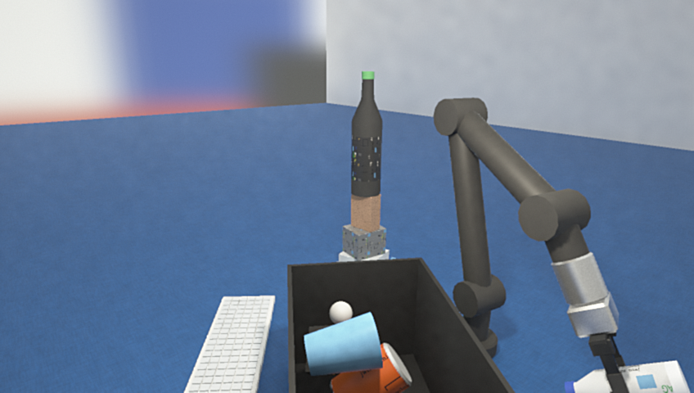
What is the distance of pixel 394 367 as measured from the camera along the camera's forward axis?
25.50 inches

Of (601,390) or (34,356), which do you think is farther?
(34,356)

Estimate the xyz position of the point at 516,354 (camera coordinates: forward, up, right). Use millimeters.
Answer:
(905, -331, 355)

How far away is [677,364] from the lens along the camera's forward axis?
1.972ft

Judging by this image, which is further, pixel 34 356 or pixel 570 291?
pixel 34 356

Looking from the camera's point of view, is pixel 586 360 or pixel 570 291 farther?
pixel 586 360

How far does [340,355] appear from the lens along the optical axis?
0.604 metres

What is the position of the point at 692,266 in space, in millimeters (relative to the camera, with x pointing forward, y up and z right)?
(1304, -211, 1042)

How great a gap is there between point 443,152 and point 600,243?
149.9 centimetres

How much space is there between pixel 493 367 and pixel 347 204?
1319 mm

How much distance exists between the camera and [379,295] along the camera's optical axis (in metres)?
0.847

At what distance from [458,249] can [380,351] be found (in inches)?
34.12

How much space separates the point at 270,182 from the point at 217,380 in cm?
140.6

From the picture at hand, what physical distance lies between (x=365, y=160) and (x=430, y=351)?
0.469 m

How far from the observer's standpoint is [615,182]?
2194 mm

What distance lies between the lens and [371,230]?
1.108 meters

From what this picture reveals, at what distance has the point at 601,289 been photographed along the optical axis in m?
0.636

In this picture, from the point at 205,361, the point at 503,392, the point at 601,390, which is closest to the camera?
the point at 503,392

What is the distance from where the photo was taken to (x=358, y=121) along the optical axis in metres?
1.033

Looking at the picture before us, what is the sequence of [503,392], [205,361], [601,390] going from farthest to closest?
[205,361] → [601,390] → [503,392]

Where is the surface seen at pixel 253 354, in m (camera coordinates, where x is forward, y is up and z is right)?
(0.873, -0.319, -0.189)

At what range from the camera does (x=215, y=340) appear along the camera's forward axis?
0.917 meters

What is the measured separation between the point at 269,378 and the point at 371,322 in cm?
32.8
